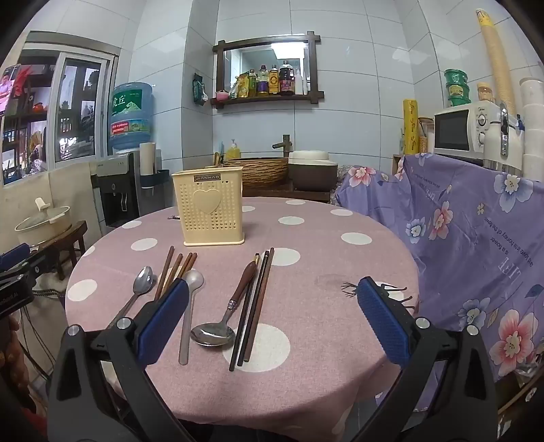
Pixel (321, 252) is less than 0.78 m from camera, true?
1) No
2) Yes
2)
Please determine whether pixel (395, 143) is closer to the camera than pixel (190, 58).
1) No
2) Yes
1)
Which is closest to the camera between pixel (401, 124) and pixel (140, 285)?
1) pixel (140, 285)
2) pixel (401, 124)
1)
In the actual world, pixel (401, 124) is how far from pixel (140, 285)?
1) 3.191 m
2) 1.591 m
2)
